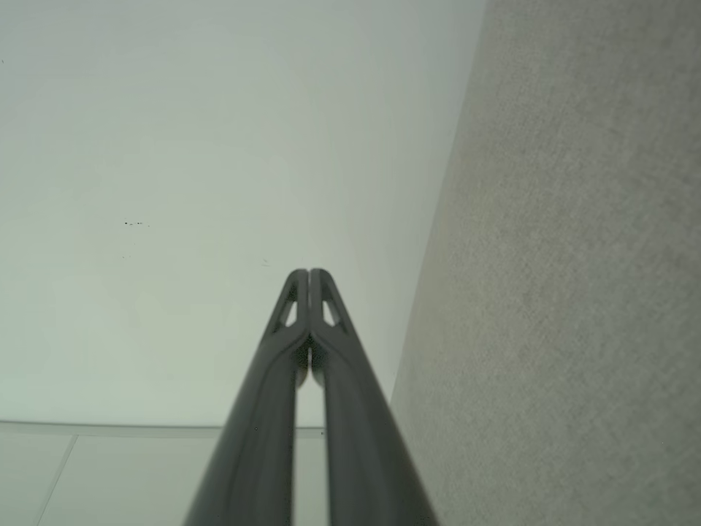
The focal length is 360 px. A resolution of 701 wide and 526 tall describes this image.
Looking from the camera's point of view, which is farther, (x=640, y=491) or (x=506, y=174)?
(x=506, y=174)

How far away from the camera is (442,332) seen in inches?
13.50

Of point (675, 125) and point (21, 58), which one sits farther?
point (21, 58)

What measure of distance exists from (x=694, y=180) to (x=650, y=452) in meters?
0.104

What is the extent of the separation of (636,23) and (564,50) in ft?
0.131

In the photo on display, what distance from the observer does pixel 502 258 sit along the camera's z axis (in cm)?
24.0

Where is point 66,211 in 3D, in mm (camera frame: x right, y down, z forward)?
(-445, -81, 502)

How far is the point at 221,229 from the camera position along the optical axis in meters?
0.551

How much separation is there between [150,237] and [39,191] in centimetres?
17.8

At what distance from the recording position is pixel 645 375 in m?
0.151

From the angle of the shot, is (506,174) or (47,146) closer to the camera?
(506,174)

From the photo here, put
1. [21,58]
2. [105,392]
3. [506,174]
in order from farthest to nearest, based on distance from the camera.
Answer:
[105,392] > [21,58] > [506,174]

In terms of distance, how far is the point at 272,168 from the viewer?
0.515 metres

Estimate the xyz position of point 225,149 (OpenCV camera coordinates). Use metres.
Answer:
(-0.180, -0.165, 0.495)

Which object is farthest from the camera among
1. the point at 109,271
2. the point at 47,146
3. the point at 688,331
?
the point at 109,271

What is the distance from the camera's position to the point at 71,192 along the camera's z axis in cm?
49.1

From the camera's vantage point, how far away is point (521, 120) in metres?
0.222

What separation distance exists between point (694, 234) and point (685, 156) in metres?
0.028

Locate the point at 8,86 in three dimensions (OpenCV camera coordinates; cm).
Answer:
(-46.7, -24.4, 41.5)

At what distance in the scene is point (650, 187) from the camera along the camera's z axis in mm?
147

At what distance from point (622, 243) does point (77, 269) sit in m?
0.697

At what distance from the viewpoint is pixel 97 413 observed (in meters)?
0.705

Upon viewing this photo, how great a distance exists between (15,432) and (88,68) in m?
0.778
